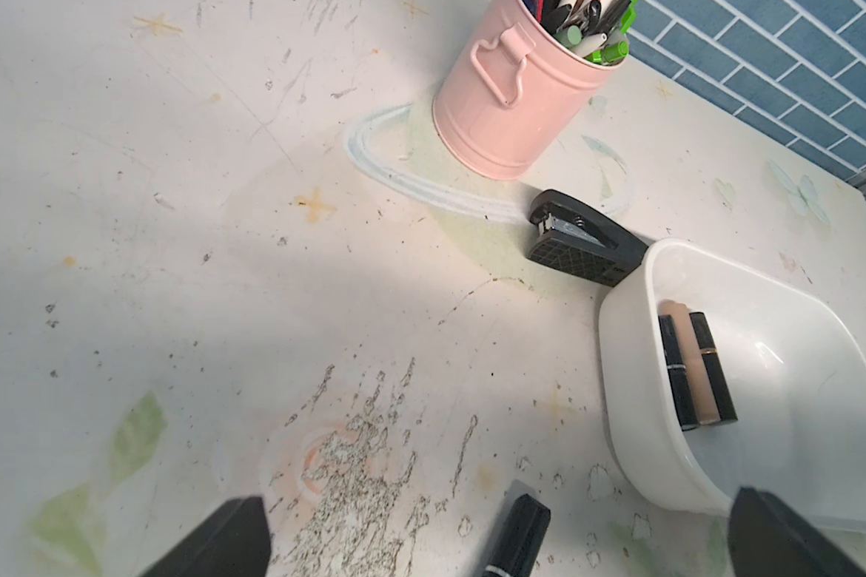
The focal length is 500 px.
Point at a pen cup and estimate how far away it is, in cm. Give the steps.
Location: (515, 89)
Edge pixels: (466, 46), (561, 129)
Apparent size = √((561 - 466)² + (129 - 46)²) = 126 px
True size ≈ 8.2 cm
Depth = focal length · true size / apparent size = 500 · 8.2 / 126 = 32.5 cm
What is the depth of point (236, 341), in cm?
23.4
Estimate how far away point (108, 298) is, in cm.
21.6
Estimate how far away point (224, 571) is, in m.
0.08
